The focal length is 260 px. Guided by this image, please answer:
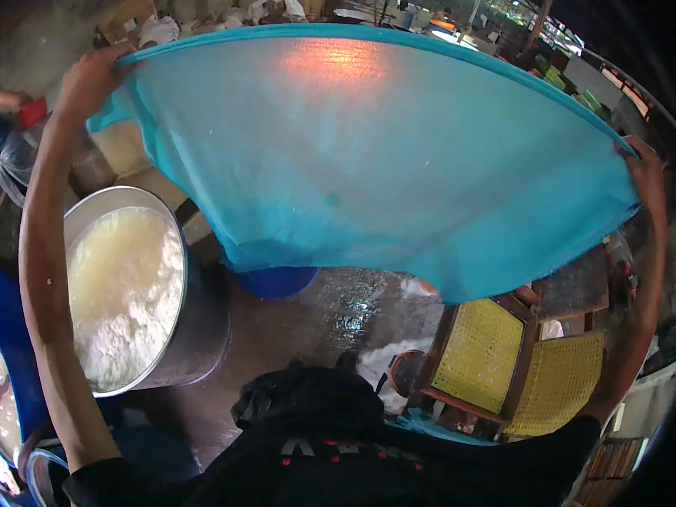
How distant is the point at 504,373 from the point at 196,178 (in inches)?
49.78

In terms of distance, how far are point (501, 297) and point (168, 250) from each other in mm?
1401

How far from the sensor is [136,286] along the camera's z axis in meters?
0.714

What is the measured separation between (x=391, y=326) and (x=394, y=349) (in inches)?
6.08

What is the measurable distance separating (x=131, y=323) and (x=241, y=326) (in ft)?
2.492

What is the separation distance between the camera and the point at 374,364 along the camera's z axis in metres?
1.448

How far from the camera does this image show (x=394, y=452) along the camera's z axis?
0.227 meters

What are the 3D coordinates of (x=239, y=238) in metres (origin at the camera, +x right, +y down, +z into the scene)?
(-0.246, -0.039, 0.615)

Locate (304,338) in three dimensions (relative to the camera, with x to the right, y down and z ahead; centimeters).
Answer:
(-18.5, 48.9, 141.4)

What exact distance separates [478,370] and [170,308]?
1165mm

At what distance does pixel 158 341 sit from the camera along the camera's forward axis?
65.6cm

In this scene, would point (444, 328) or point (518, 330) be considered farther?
point (518, 330)

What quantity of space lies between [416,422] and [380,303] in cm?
97.8

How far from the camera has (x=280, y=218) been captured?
55.1 cm

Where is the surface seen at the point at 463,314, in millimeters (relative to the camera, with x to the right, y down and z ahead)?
(505, 239, 927)

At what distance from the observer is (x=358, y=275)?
1696 mm

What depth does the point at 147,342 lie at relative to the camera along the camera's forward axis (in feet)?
2.119

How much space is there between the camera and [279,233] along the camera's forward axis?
0.617 metres

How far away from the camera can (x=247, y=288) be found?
1.459 metres
